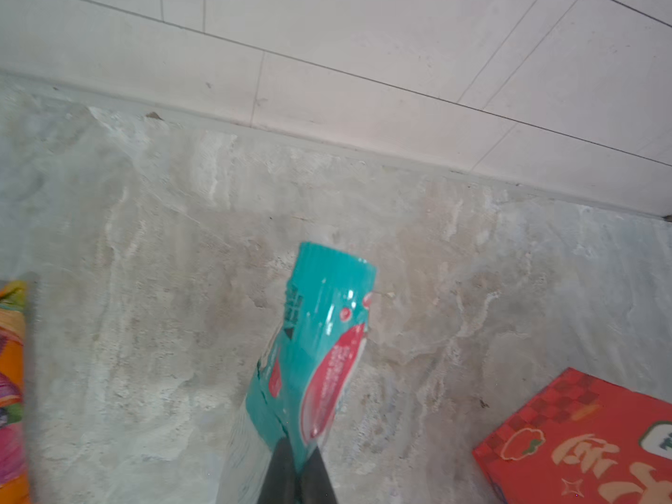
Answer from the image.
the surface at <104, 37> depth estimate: 295 millimeters
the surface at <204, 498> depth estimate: 197 millimeters
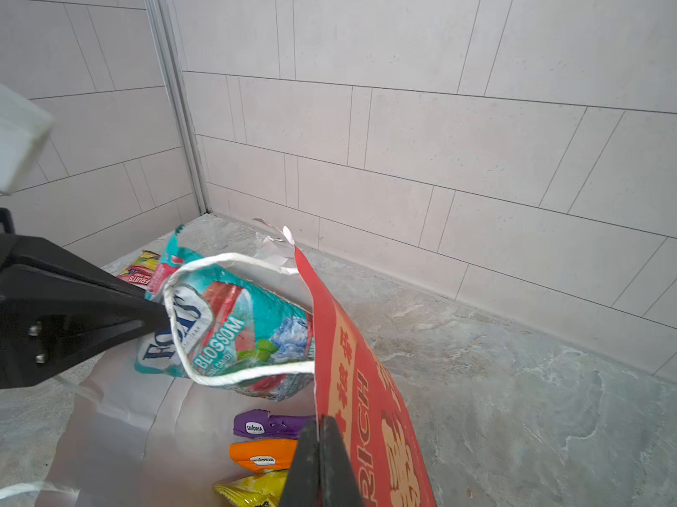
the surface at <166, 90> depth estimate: 702 millimeters
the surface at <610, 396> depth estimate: 436 millimeters
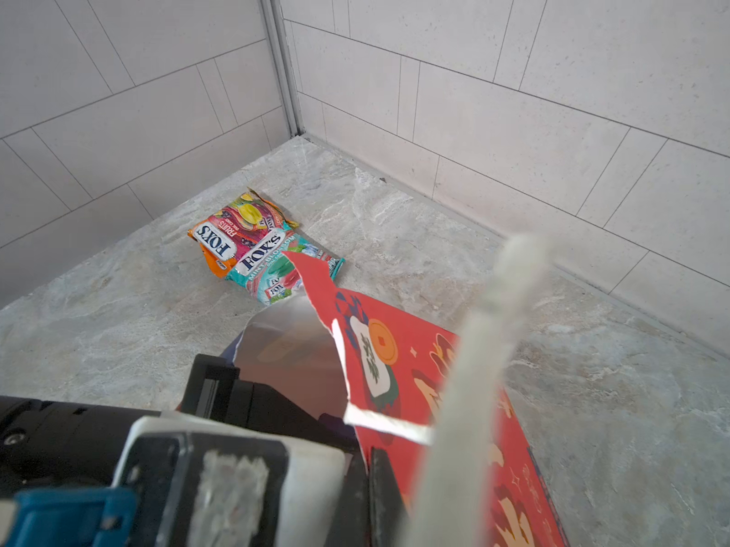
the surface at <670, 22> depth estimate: 301 millimeters
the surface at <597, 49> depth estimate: 345 millimeters
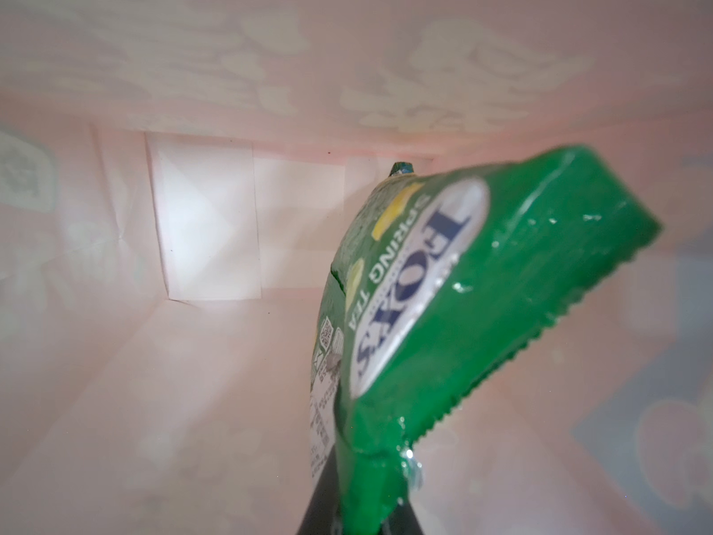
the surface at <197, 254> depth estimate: 313 millimeters
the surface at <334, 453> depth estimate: 73 millimeters
